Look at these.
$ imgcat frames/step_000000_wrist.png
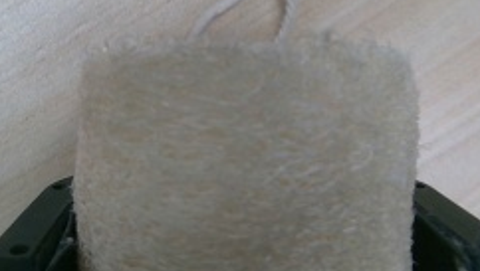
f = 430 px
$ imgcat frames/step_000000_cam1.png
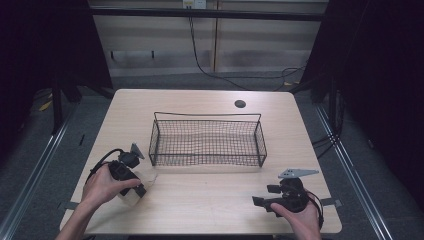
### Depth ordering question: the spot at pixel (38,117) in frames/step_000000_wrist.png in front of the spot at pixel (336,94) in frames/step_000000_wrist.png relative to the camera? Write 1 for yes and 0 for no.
0

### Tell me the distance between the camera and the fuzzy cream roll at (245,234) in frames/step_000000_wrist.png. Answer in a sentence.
The distance from the camera to the fuzzy cream roll at (245,234) in frames/step_000000_wrist.png comes out to 62 millimeters.

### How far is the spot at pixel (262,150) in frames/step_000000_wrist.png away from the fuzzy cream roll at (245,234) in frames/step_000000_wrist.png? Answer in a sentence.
The distance separating the spot at pixel (262,150) in frames/step_000000_wrist.png and the fuzzy cream roll at (245,234) in frames/step_000000_wrist.png is roughly 12 millimeters.

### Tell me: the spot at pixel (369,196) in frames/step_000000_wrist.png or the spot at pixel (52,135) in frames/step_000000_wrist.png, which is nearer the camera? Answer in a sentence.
Of the spot at pixel (369,196) in frames/step_000000_wrist.png and the spot at pixel (52,135) in frames/step_000000_wrist.png, nearest the camera position is the spot at pixel (369,196) in frames/step_000000_wrist.png.

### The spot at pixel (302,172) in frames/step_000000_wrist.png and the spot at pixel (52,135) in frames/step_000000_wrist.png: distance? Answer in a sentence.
The vector from the spot at pixel (302,172) in frames/step_000000_wrist.png to the spot at pixel (52,135) in frames/step_000000_wrist.png has a length of 72 millimeters.

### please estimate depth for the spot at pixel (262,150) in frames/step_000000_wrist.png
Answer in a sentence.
In camera coordinates, the spot at pixel (262,150) in frames/step_000000_wrist.png has a depth of 62 millimeters.

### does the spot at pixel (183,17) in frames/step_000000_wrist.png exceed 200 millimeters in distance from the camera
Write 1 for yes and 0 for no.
0

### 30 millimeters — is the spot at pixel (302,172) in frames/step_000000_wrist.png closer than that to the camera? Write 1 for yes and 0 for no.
0

